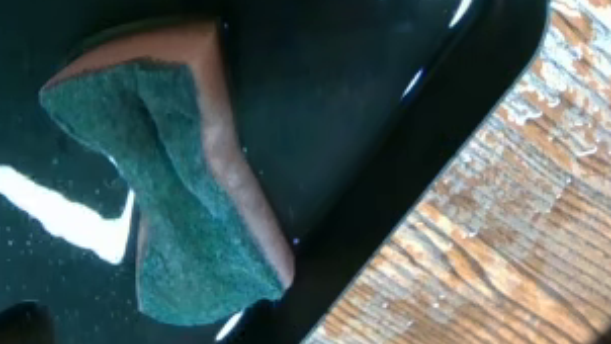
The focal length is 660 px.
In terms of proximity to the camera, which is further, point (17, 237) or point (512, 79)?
point (17, 237)

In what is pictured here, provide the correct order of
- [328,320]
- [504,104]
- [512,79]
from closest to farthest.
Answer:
[512,79]
[504,104]
[328,320]

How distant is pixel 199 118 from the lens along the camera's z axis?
0.19m

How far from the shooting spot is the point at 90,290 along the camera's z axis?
252 millimetres

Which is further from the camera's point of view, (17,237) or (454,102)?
(17,237)

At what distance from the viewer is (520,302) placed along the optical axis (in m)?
0.26

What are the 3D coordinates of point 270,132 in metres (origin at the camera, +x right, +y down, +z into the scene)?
(-0.011, -0.014, 0.224)

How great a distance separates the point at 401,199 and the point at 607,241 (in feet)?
0.34

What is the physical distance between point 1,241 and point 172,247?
0.07 m

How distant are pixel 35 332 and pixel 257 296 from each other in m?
0.13

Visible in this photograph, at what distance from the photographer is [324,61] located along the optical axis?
0.697 ft

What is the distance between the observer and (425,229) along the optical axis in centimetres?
24.5

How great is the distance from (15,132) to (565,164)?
0.622ft

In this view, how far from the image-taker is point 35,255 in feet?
0.81

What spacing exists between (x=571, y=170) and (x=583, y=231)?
0.090 feet

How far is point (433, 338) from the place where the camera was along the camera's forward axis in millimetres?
267

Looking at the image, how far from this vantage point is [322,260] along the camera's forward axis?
226mm

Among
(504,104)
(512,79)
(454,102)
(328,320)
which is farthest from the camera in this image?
(328,320)

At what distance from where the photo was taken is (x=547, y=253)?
0.25 meters

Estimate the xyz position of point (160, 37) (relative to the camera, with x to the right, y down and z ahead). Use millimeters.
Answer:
(-42, -40, 196)

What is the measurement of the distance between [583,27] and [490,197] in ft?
0.23

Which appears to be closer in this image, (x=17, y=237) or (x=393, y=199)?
(x=393, y=199)

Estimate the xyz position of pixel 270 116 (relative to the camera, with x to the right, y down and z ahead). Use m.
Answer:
(-0.011, -0.019, 0.221)
